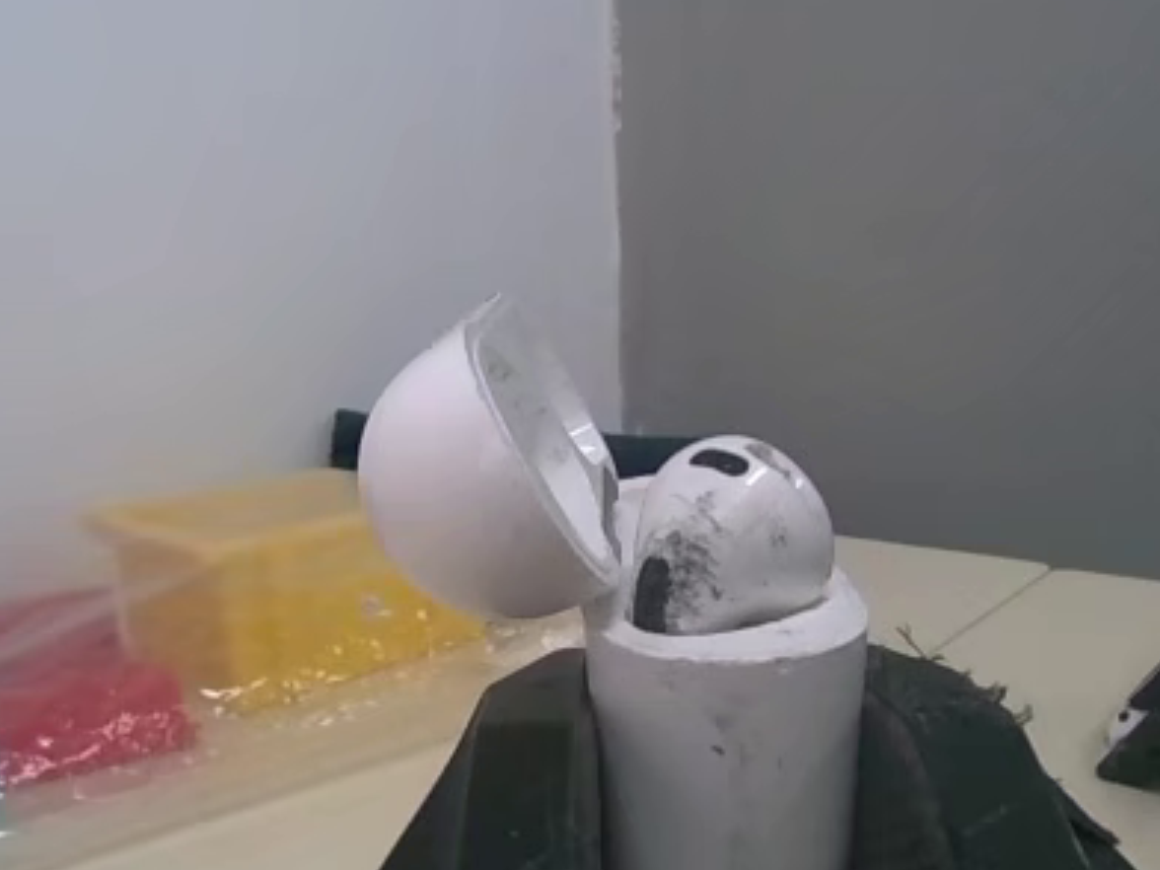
Prompt: Give me the range from the camera to the earbud. Use millimetres.
Response: Around 78 mm.

Prompt: Please work out how wide the earbud is. Use millimetres.
Response: Around 14 mm.

